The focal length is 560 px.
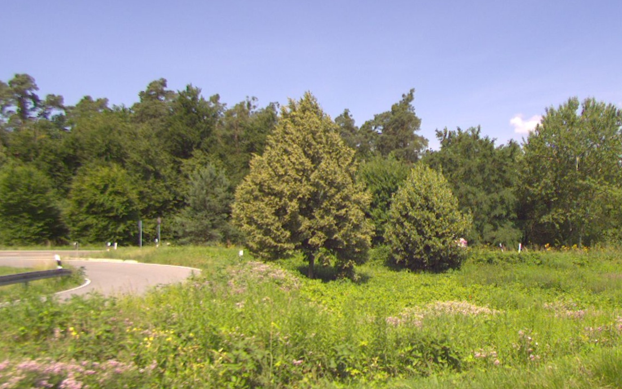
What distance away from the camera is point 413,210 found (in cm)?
3448

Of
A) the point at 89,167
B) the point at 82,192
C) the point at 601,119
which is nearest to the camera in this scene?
the point at 601,119

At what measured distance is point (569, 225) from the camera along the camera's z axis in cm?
5304

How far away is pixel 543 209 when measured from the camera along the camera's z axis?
51443 millimetres

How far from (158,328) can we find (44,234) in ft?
195

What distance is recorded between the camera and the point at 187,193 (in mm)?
68585

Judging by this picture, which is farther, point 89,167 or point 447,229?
point 89,167

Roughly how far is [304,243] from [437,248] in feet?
27.8

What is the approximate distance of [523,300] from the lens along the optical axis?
797 inches

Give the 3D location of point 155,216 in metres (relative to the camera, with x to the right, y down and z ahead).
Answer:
(-17.39, 2.57, 66.90)

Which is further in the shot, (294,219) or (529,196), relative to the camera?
(529,196)

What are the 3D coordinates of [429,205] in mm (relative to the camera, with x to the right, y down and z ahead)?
(7700, 654, 35443)

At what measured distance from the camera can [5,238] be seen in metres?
59.2

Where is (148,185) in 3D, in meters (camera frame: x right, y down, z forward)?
(-18.07, -0.85, 66.66)

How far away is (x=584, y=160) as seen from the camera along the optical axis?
2185 inches

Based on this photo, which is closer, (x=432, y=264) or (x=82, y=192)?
(x=432, y=264)

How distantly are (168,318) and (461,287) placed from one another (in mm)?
20869

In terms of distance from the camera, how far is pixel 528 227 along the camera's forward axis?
55.9 meters

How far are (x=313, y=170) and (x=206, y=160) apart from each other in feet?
143

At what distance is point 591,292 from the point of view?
24.7 metres

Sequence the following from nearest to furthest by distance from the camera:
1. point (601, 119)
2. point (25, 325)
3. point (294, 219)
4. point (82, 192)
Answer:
point (25, 325), point (294, 219), point (601, 119), point (82, 192)

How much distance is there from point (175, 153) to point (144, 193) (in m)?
11.3

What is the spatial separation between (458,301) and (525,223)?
37.7 m
